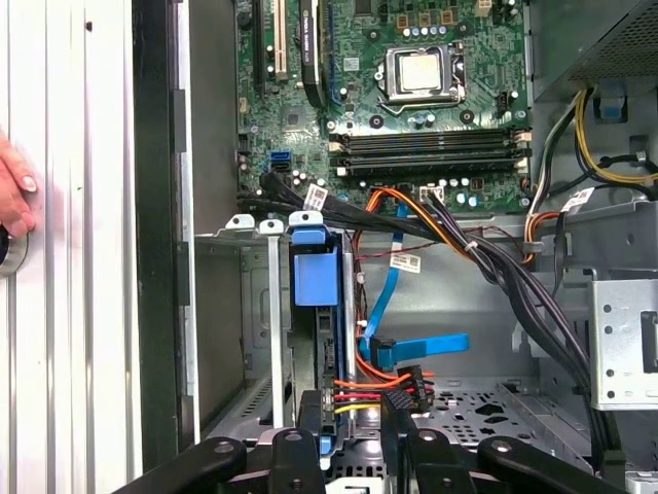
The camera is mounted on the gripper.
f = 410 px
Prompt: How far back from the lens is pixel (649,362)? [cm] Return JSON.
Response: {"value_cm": 19.0}

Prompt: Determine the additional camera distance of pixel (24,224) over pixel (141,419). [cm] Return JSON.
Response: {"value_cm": 18.5}

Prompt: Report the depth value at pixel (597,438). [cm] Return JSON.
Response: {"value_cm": 21.3}

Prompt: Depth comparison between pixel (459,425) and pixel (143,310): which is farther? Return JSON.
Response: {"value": "pixel (459,425)"}

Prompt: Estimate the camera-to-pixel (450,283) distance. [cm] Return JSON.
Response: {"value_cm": 36.0}

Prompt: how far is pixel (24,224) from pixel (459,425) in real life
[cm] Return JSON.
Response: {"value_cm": 42.0}

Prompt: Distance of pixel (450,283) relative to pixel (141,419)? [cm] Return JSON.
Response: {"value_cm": 26.3}

